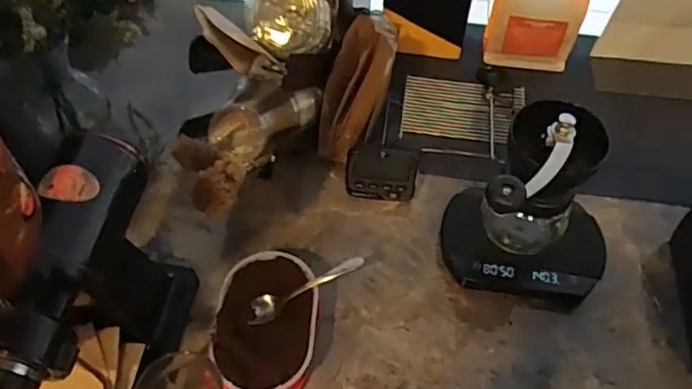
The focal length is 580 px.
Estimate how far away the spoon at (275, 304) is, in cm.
60.3
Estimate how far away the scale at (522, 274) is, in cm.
66.0
